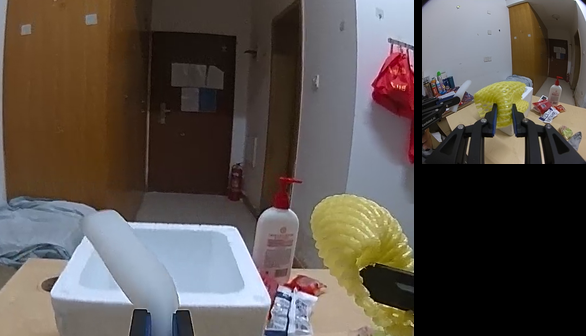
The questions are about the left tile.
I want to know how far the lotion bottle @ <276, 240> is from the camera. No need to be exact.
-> 0.6 m
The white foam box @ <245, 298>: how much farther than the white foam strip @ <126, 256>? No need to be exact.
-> 0.1 m
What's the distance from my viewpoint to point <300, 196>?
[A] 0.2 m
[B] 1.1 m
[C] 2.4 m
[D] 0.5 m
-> C
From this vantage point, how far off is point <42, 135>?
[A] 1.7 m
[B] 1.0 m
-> A
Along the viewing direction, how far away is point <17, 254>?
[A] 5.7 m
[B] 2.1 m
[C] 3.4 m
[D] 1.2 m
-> D
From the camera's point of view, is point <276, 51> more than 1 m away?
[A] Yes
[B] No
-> A
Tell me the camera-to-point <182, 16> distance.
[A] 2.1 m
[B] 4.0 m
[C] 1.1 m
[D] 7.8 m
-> B
